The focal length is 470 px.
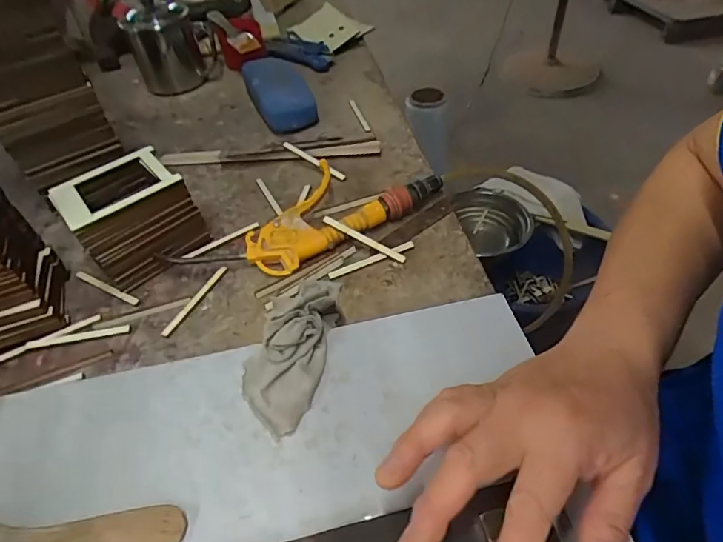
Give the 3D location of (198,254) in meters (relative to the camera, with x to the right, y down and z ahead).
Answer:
(-0.152, -0.016, 0.441)

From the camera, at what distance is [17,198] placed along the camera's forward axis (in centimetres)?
52.7

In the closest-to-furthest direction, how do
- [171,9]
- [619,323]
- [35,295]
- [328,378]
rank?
[619,323] → [328,378] → [35,295] → [171,9]

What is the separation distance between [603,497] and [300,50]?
68.6 centimetres

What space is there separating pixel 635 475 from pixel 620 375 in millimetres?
49

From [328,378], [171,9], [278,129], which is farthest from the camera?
[171,9]

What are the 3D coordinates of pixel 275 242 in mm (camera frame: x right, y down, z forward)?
(-75, -25, 412)

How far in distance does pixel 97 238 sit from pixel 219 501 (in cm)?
22.7

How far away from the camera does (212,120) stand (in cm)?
62.1

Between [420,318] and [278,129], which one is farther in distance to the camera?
[278,129]

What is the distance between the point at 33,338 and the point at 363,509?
0.304 metres

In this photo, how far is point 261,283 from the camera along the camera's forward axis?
0.407 metres

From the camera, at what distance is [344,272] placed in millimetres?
406

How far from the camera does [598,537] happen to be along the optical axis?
0.713ft

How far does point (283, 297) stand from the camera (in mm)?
389

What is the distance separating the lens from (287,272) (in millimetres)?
407

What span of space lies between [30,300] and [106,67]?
58.0 centimetres

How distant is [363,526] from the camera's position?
25.1 centimetres

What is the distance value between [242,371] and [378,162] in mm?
285

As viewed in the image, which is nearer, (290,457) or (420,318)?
(290,457)

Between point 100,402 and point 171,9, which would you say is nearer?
point 100,402

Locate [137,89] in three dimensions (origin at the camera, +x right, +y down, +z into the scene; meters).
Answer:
(-0.343, -0.278, 0.721)

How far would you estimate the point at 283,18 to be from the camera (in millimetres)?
956
